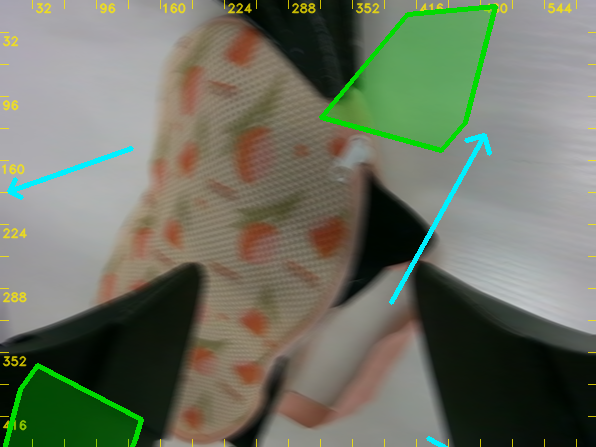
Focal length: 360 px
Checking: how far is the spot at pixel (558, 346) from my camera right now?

Somewhere near 6.3 centimeters.

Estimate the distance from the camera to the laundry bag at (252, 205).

That's 20.3 centimeters.

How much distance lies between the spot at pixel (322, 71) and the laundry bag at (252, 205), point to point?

Around 8.1 centimeters.

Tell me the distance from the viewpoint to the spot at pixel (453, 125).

18.5 centimeters or so.

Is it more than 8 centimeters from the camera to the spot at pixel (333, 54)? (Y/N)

Y.

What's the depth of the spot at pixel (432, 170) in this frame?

19.6 centimeters or so.

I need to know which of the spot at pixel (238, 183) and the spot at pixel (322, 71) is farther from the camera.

The spot at pixel (238, 183) is deeper.

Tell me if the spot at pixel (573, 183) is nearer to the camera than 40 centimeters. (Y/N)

Y.

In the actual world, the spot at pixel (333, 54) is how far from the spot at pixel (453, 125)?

Around 7.5 centimeters, point to point.

